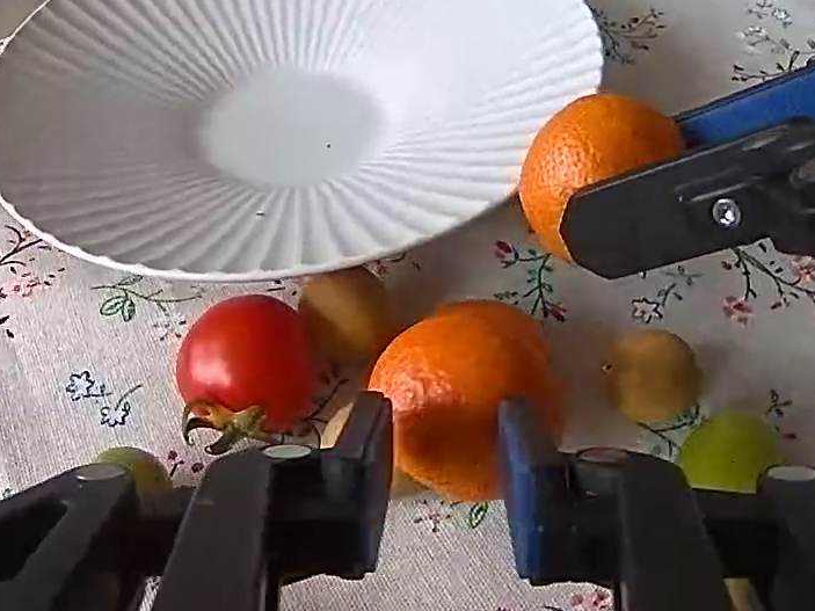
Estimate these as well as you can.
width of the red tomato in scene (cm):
3.4
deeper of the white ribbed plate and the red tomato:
white ribbed plate
